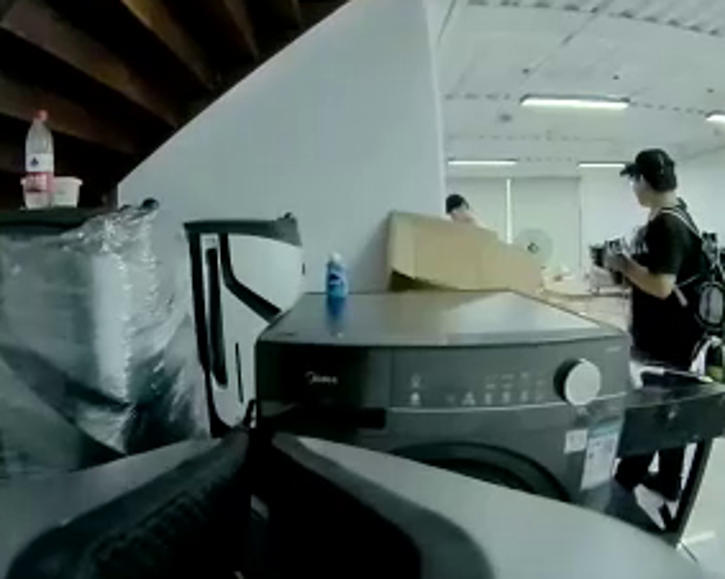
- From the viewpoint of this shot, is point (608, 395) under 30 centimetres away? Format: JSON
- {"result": false}
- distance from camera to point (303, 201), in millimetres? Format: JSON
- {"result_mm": 1902}
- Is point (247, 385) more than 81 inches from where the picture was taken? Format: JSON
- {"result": false}
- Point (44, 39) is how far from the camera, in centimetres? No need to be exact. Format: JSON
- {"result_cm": 76}
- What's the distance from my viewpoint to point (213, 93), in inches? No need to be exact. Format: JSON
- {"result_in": 67}
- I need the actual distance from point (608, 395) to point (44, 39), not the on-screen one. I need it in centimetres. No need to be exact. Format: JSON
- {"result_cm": 161}
